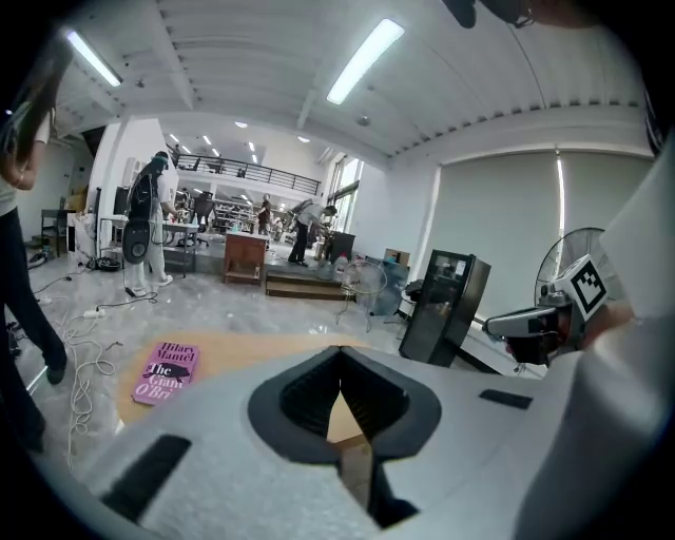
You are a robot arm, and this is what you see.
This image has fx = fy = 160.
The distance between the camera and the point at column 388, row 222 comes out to 3.0m.
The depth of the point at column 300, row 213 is 2.8m.
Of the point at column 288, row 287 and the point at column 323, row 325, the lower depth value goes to the point at column 323, row 325.
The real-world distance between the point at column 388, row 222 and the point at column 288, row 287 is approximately 2.2m.
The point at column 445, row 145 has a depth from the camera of 1.8m.
